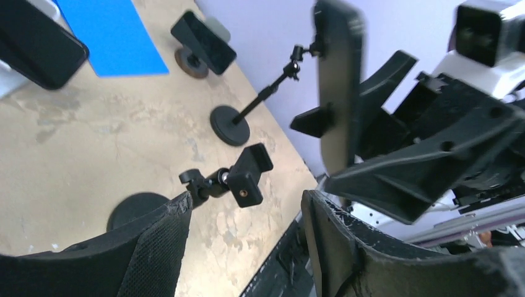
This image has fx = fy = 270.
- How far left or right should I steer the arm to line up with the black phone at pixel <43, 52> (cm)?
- Left: 26.4 cm.
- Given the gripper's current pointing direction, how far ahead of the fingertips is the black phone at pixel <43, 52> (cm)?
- 22.4 cm.
